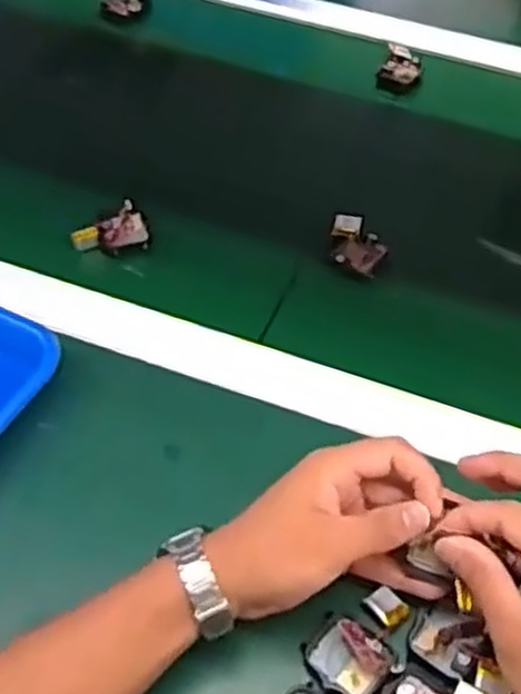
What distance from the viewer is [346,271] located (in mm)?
627

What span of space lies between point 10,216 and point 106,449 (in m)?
0.234

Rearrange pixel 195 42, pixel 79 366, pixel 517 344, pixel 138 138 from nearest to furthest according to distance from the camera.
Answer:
1. pixel 79 366
2. pixel 517 344
3. pixel 195 42
4. pixel 138 138

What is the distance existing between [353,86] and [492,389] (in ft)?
1.126

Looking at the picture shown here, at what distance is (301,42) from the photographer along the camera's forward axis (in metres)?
0.818

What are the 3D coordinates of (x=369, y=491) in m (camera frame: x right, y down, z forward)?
(0.059, 0.078, 0.453)

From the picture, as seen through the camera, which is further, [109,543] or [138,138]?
[138,138]

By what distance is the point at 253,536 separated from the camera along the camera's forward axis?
432 millimetres

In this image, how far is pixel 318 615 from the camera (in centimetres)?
46.1

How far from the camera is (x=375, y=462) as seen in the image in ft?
1.424

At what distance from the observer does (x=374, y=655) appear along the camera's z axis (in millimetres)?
436

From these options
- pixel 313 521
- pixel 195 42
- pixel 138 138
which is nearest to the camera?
pixel 313 521

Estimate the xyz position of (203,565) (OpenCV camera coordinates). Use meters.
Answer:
(-0.028, 0.109, 0.426)

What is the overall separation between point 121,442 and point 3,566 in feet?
0.336

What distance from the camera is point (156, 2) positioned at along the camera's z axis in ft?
2.762

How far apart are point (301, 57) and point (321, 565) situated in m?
0.565

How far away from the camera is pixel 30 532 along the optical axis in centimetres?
54.9

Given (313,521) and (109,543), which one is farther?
(109,543)

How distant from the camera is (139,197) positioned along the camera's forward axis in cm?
155.8

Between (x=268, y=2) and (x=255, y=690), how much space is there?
64.7cm

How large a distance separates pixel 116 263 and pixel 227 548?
29.8 centimetres

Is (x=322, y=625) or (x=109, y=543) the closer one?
(x=322, y=625)

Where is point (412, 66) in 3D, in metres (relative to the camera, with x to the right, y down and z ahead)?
(0.142, -0.263, 0.769)
